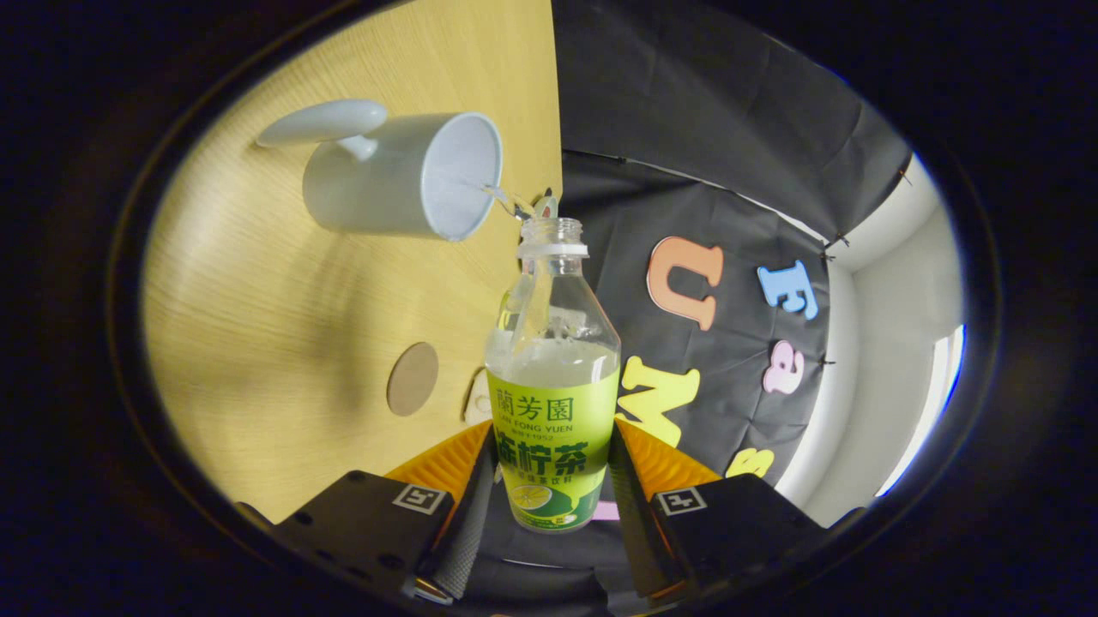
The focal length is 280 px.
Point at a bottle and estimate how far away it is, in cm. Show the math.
Position in the image: (554, 344)
Opposite edges: (488, 375), (617, 375)
Apparent size = 617 - 488 = 129 px
True size ~ 5.6 cm
Distance from the camera = focal length * true size / apparent size = 280 * 5.6 / 129 = 12.2 cm
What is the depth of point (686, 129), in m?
0.62
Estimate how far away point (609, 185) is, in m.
0.83
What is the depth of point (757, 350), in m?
0.82
